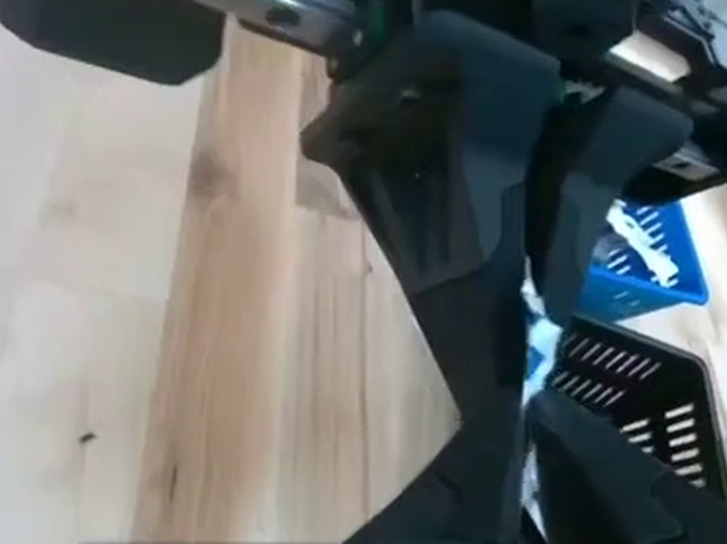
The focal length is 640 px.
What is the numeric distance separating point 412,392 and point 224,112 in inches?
5.83

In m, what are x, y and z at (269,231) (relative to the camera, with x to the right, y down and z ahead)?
(-0.037, -0.016, 0.274)

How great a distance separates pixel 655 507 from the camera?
0.060 meters

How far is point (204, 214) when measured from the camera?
26.5 cm

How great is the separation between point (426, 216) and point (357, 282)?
0.486 ft

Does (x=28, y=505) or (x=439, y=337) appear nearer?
(x=439, y=337)

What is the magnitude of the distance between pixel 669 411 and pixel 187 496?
8.00 inches

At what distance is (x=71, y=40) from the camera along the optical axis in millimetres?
134

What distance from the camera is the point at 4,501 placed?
0.192m

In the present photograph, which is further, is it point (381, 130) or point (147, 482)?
point (147, 482)

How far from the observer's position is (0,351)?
212mm

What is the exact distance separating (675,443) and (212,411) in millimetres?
193

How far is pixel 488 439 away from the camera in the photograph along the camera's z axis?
82 mm

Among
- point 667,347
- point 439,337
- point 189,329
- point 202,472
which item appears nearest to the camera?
point 439,337

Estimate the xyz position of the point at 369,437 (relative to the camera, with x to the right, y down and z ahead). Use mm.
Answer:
(3, 64, 245)

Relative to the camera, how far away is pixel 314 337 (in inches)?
10.13

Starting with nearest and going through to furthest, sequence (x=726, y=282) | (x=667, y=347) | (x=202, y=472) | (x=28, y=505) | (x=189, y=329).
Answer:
(x=28, y=505) → (x=202, y=472) → (x=189, y=329) → (x=667, y=347) → (x=726, y=282)

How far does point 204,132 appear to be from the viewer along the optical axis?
28.6 centimetres

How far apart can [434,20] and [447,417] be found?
0.612 feet

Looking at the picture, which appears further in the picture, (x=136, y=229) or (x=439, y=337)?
(x=136, y=229)

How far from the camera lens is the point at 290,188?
290 millimetres

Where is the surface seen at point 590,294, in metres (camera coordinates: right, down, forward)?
(0.101, 0.010, 0.271)

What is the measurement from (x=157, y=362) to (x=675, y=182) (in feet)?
0.586
